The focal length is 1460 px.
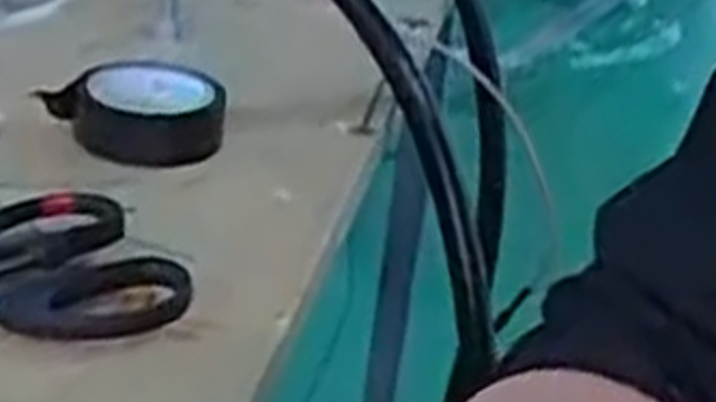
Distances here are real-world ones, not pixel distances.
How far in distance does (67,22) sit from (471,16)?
23.2 cm

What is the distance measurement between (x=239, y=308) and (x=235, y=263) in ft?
0.083

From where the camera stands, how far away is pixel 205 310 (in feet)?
1.325

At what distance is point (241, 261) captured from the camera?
17.16 inches

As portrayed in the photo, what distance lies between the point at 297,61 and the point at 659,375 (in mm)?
302

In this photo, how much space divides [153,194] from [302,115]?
94mm

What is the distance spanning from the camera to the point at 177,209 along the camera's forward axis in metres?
0.462

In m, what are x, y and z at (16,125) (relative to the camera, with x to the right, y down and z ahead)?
(-0.119, -0.026, 0.505)

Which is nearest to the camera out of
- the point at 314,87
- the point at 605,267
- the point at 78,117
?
the point at 605,267

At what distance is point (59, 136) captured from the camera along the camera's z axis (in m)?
0.504

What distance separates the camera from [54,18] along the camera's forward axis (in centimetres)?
61.7

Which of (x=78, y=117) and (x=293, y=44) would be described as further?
(x=293, y=44)

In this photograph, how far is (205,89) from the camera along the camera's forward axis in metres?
0.520

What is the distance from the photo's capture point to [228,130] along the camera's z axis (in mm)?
510

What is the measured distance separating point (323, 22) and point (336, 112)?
3.54 inches

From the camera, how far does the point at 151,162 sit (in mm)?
489

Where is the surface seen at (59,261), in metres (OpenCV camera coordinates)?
(-0.085, 0.017, 0.410)

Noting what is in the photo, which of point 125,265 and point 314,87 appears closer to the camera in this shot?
point 125,265

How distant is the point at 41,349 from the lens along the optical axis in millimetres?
376

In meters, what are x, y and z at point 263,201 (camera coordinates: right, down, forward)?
(-0.031, 0.000, 0.477)

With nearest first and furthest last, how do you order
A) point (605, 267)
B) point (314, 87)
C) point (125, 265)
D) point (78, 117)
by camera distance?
point (605, 267) → point (125, 265) → point (78, 117) → point (314, 87)

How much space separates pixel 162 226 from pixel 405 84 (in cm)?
15.6
